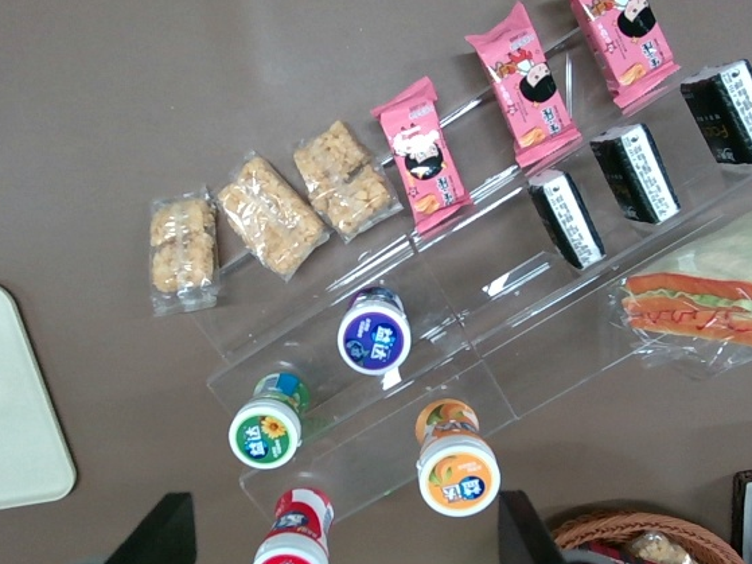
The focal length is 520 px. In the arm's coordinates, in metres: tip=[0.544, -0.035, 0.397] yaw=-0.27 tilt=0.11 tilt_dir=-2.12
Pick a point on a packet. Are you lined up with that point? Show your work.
Packet: at (409, 119)
Going straight down, the gripper lands at: (381, 315)
Error right in the picture ≈ 0.025 m
Error up in the picture ≈ 0.150 m
Picture right, in the arm's axes = (cos(yaw), sin(yaw)) = (cos(-0.27), sin(-0.27)) = (0.964, -0.267)
Picture up, in the arm's axes = (-sin(yaw), cos(yaw)) = (0.267, 0.964)
Move = error right · picture right + error up · picture up = 0.025 · (0.964, -0.267) + 0.150 · (0.267, 0.964) = (0.064, 0.138) m
Target = tip + move = (0.544, -0.035) + (0.064, 0.138) = (0.608, 0.103) m
Distance to move = √(0.064² + 0.138²) = 0.152 m
Lined up (within 0.02 m)? 0.152 ≥ 0.02, so no
